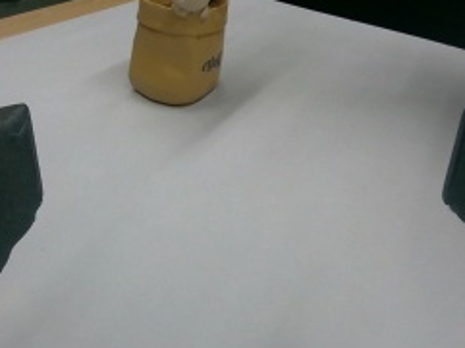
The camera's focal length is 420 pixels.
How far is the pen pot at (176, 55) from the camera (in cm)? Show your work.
True span ≈ 7.1 cm
Edge pixels: (133, 39), (221, 52)
Apparent span = √((221 − 133)² + (52 − 39)²) = 89 px
Depth = focal length × true span ÷ apparent span = 420 × 7.1 ÷ 89 = 33.5 cm
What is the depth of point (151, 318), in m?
0.187
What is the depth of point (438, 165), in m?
0.311
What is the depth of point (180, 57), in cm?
32.2
